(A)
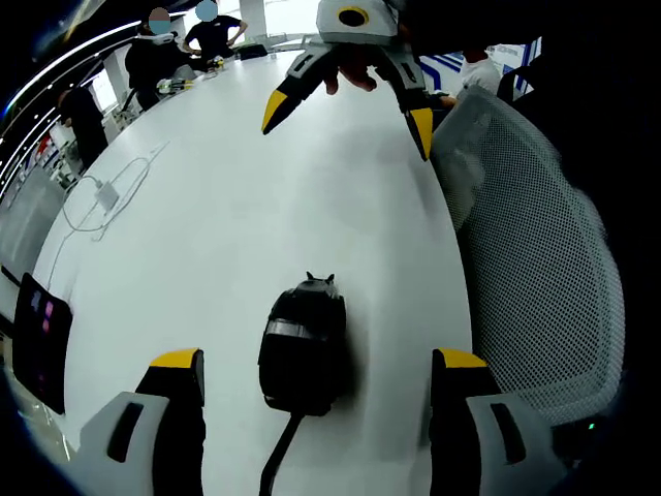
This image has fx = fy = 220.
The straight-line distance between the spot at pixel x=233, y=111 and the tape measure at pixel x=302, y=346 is 590 millimetres.
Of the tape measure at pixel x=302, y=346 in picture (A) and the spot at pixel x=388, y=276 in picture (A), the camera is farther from the spot at pixel x=388, y=276 in picture (A).
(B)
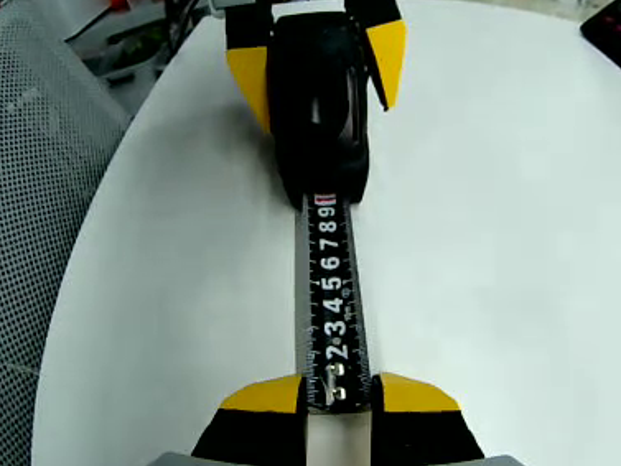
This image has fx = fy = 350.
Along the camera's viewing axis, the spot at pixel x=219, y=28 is 381 millimetres out.
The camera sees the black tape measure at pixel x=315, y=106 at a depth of 150 millimetres.
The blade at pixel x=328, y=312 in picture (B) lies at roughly 138 millimetres from the camera.
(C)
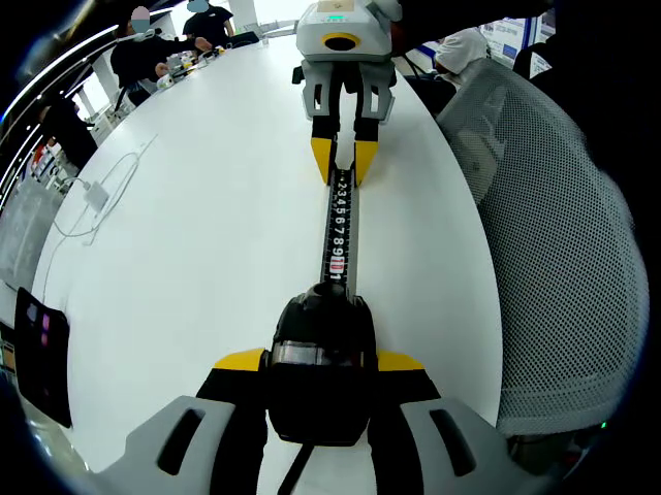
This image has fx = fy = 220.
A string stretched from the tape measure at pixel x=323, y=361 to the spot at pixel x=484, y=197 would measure 278 millimetres.
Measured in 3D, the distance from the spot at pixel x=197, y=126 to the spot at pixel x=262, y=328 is 413 millimetres.
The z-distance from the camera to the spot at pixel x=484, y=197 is 223 millimetres.
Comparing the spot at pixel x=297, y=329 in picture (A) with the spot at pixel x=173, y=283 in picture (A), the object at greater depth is the spot at pixel x=173, y=283 in picture (A).
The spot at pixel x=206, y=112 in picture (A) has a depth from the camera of 473 millimetres.
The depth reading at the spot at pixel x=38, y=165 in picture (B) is 191 millimetres.
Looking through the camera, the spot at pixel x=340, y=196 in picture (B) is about 173 millimetres away.
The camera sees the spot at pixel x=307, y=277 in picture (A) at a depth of 216 millimetres.
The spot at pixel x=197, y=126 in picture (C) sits 332 millimetres from the camera.
